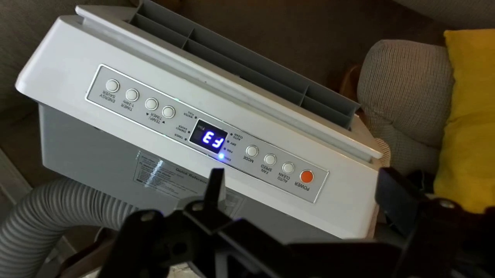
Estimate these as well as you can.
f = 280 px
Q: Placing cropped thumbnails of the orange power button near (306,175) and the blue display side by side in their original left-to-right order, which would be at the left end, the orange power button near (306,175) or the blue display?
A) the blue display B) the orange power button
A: A
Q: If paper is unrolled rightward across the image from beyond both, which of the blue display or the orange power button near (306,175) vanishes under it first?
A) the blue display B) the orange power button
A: A
